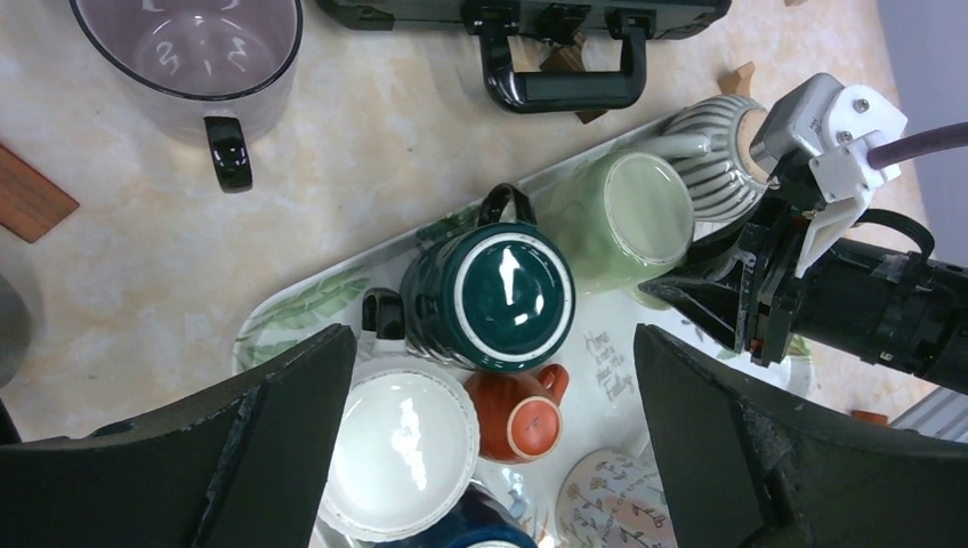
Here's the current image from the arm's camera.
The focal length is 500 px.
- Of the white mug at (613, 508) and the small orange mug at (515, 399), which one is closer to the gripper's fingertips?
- the small orange mug
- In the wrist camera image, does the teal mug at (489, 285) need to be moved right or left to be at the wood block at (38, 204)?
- left
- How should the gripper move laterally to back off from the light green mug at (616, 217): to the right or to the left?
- left
